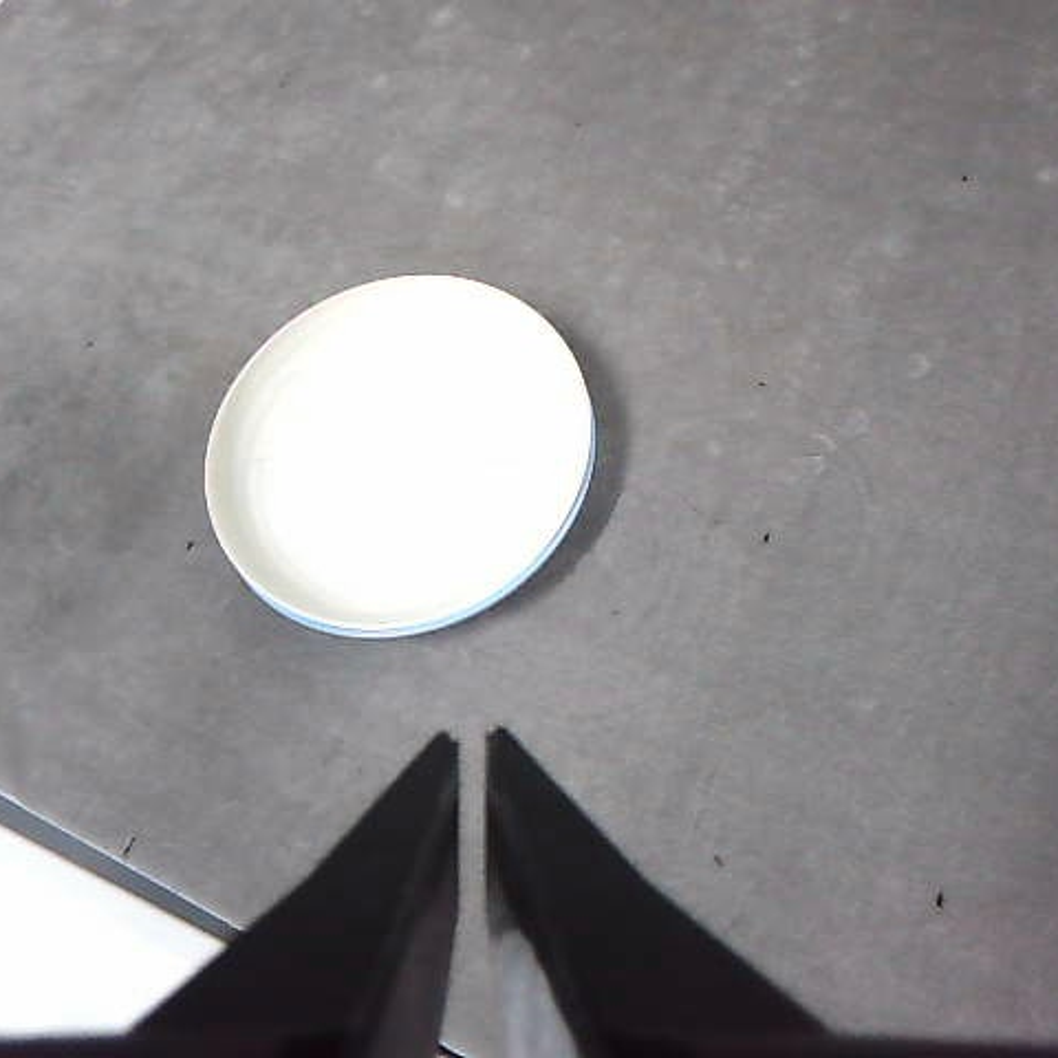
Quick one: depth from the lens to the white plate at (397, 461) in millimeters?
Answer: Approx. 520 millimeters.
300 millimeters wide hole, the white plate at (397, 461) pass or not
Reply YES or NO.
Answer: YES.
